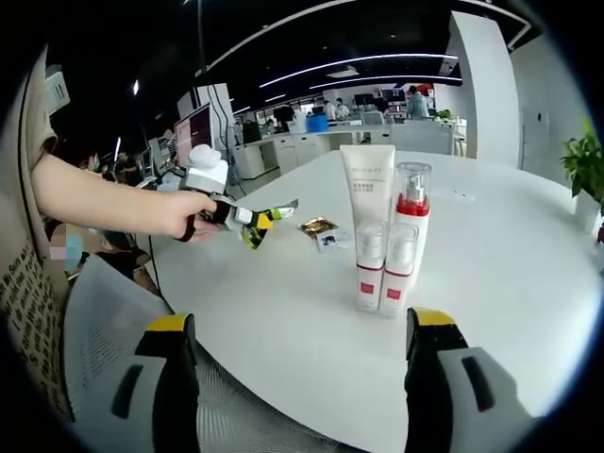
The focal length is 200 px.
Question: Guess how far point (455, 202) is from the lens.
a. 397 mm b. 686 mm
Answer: a. 397 mm

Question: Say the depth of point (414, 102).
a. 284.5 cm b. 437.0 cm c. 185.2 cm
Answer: a. 284.5 cm

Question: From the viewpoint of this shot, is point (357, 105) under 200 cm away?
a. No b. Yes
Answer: a. No

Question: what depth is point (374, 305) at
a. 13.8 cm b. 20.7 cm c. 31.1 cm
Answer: b. 20.7 cm

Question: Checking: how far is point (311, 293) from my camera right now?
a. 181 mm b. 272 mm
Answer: b. 272 mm

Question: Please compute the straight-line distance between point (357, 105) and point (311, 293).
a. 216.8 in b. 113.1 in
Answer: a. 216.8 in

